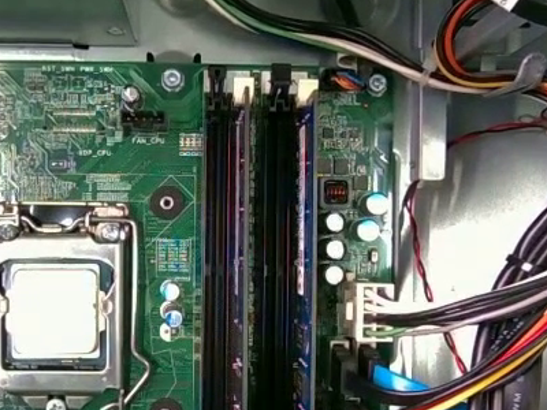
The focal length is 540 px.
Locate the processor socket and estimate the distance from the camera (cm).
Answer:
(55,316), 17.7 cm

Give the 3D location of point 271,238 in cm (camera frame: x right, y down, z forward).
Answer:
(-0.1, 1.2, 18.8)

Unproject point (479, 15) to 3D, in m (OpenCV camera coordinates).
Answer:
(0.063, -0.058, 0.181)

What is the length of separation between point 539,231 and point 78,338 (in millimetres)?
147

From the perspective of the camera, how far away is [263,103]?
0.191 m

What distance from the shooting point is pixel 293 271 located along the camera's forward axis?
0.183m

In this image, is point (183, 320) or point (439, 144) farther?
point (439, 144)

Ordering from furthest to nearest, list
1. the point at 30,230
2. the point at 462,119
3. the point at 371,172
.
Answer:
the point at 462,119, the point at 371,172, the point at 30,230

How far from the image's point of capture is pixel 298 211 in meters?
0.181

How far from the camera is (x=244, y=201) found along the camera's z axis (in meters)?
0.183

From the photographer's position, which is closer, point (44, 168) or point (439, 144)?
point (44, 168)

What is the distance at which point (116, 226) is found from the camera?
18.5cm

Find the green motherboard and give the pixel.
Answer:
(49,111)

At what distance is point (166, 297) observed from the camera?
0.604ft

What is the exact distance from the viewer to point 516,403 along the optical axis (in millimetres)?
147

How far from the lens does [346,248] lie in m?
0.192

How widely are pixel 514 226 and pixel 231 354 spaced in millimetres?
124

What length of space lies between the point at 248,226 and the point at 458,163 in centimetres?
9.3

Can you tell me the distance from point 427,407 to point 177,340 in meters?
0.085
